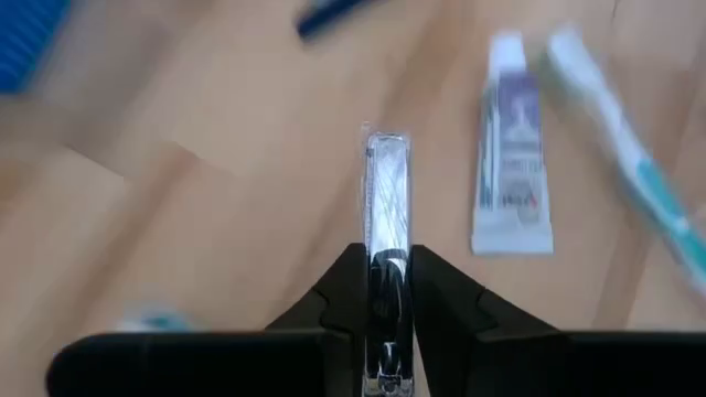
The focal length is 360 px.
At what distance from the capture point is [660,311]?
156mm

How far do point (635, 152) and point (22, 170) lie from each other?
29.0 centimetres

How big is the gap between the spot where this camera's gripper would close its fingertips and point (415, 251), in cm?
1.4

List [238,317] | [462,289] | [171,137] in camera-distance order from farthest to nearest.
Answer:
1. [171,137]
2. [238,317]
3. [462,289]

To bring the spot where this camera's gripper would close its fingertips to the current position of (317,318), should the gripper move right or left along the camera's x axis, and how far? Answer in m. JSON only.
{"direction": "left", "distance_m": 0.017}

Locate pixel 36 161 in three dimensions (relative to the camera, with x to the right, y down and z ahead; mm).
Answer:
(-156, -20, 172)

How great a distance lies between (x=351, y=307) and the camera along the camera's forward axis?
6.8 cm

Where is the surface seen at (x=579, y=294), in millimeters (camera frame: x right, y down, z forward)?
(100, 42, 158)

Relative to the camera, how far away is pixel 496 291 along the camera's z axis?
0.519 ft

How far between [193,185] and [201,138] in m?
0.025

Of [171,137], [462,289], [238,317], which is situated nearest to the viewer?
[462,289]

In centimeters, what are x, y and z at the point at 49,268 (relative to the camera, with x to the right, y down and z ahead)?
(-13.8, 3.0, 15.9)

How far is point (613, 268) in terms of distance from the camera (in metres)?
0.161

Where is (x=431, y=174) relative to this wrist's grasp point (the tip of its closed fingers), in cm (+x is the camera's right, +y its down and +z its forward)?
(2.6, -3.2, 6.3)

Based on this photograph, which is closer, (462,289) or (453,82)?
(462,289)

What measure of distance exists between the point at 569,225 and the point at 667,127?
7.7cm

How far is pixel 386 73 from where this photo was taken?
0.186 meters

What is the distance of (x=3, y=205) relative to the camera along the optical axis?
0.167 meters

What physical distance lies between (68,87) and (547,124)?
0.246 metres

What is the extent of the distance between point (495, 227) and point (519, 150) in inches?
1.44

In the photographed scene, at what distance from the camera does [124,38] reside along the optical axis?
0.191m

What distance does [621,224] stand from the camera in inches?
6.55

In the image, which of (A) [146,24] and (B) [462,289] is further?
(A) [146,24]

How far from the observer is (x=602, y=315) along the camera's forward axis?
0.156 m

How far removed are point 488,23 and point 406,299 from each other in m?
0.171

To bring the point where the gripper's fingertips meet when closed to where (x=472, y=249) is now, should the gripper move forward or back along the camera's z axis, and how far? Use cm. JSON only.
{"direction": "forward", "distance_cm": 5.3}
